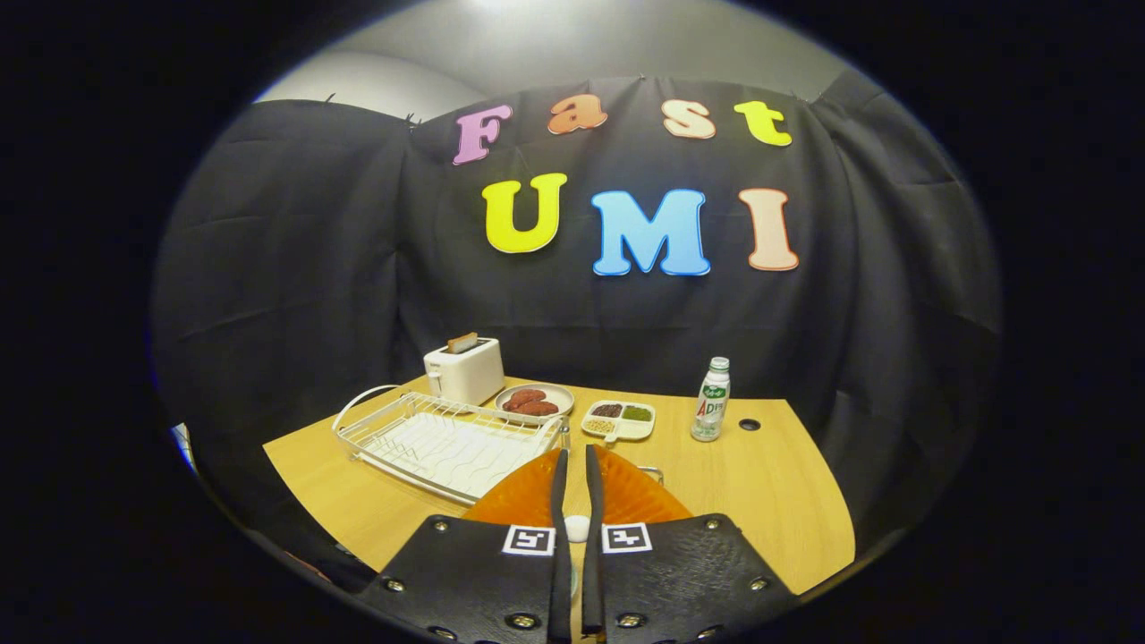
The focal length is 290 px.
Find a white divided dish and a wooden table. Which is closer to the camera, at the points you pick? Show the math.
White divided dish: at (619, 419), depth ≈ 62.4 cm
Wooden table: at (769, 492), depth ≈ 33.6 cm
Comparison: 33.6 < 62.4
Closer: wooden table
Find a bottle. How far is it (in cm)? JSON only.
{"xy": [711, 400], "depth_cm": 50.5}
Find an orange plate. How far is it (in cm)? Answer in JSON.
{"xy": [523, 496], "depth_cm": 9.0}
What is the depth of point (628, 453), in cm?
51.3
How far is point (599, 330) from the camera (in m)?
0.88
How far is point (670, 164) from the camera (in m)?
0.71
